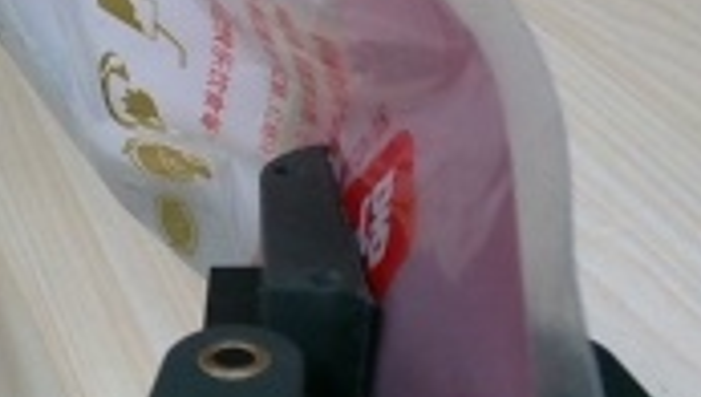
1. Hey, which is nearer the camera, point x=212, y=212 or the bag at pixel x=301, y=87?
a) point x=212, y=212 b) the bag at pixel x=301, y=87
b)
2. How far into the scene is point x=111, y=358, counting from the camera?
a) 11.8 in b) 8.0 in
a)
3. distance camera point x=301, y=34
a) 34.2 in b) 9.2 in c) 4.8 in d) 17.7 in
c)
4. Point x=646, y=330 and point x=662, y=147: how much farther off is the second one?
a) 0.5 in b) 1.9 in c) 3.6 in d) 1.0 in
b)
5. Point x=459, y=38 is how far from the camera?
a) 2.0 in b) 1.2 in c) 0.7 in d) 3.4 in
d)
